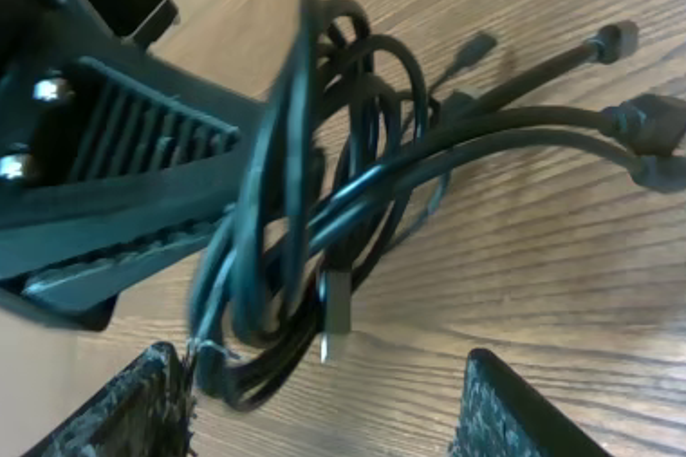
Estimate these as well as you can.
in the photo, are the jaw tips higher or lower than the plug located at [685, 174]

lower

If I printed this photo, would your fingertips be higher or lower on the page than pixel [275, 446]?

higher

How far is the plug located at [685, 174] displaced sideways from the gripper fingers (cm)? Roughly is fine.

14 cm right

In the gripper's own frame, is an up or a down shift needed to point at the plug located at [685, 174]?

down

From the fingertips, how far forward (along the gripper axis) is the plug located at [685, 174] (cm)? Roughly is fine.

14 cm

